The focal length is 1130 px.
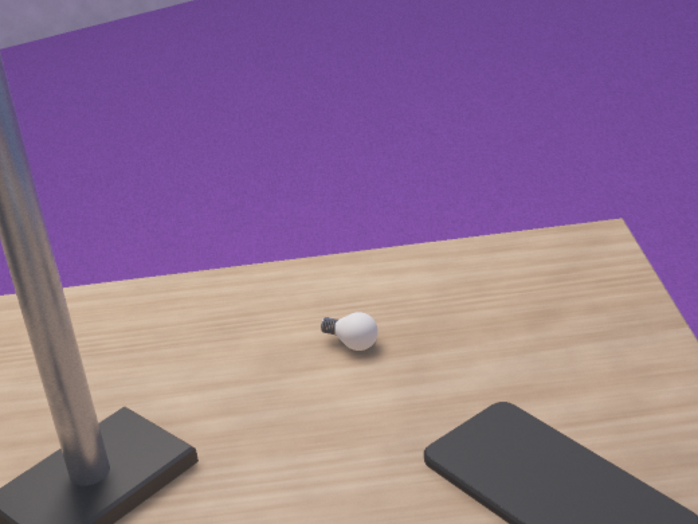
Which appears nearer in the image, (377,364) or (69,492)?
(69,492)

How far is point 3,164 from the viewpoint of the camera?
0.58 m

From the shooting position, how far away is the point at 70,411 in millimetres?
659

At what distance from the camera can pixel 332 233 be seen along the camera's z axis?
2.35 m

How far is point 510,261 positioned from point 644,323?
12.7 cm

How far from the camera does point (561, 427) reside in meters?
0.72

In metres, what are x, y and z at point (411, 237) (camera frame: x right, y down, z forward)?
(0.127, -0.051, 2.312)

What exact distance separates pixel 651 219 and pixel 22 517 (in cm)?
181.9

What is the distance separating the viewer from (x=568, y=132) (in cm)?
265.8

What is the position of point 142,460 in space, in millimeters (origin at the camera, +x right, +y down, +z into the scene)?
(-128, 123, 704)

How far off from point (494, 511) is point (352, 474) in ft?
0.31

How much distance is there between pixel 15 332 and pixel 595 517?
0.47 m

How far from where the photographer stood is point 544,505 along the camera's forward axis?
649 millimetres

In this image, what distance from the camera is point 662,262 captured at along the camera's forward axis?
2.15 m

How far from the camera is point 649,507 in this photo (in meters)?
0.64

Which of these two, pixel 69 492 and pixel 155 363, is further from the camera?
pixel 155 363

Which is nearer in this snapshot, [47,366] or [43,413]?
[47,366]
